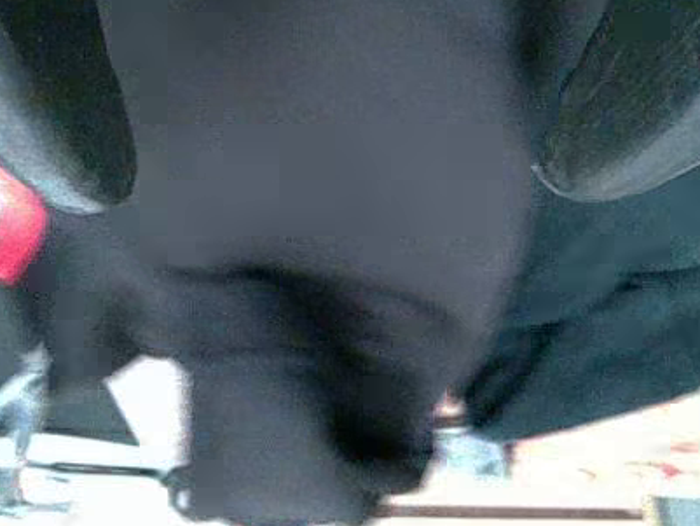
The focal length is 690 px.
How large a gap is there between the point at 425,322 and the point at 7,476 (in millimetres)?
611

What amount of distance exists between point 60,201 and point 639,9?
72 millimetres

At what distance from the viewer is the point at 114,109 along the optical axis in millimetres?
89

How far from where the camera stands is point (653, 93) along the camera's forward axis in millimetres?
74

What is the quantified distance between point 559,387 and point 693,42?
24.5cm

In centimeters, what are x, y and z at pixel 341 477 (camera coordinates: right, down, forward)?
(-0.3, 6.4, 21.4)

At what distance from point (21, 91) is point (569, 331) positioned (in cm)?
26.0

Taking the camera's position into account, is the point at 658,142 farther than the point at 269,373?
No

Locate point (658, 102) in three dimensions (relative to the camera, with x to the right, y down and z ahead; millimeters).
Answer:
(32, -17, 73)

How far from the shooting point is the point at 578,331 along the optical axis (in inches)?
11.40

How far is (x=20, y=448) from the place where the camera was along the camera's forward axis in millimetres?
673

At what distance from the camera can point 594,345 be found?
289 mm

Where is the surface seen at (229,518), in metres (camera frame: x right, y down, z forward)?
(-0.039, 0.082, 0.228)

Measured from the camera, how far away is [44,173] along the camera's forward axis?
7.9 cm

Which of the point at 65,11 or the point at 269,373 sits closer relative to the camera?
the point at 65,11

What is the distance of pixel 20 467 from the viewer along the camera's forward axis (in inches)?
26.20

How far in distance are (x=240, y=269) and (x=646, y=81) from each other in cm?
11.4

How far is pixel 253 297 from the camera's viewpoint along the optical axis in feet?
0.553

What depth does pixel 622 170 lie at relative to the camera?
3.33 inches

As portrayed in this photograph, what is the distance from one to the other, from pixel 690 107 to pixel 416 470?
7.21 inches
